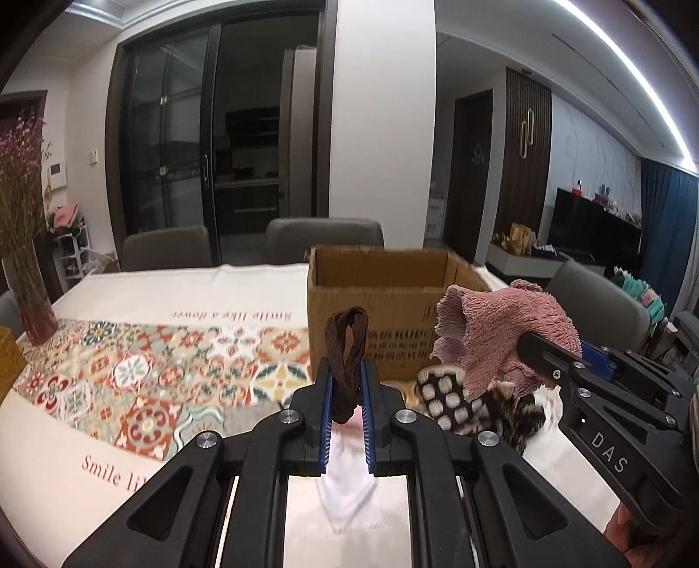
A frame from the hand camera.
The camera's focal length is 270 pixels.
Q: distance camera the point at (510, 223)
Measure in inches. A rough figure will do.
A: About 93 inches
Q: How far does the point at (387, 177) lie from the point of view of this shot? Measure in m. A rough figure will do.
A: About 1.41 metres
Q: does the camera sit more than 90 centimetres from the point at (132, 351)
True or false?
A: False
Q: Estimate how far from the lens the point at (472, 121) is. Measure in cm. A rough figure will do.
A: About 249 centimetres
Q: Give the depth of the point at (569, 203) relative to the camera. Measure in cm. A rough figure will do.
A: About 212 centimetres
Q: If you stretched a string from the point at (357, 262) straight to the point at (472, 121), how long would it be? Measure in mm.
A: About 3297 millimetres
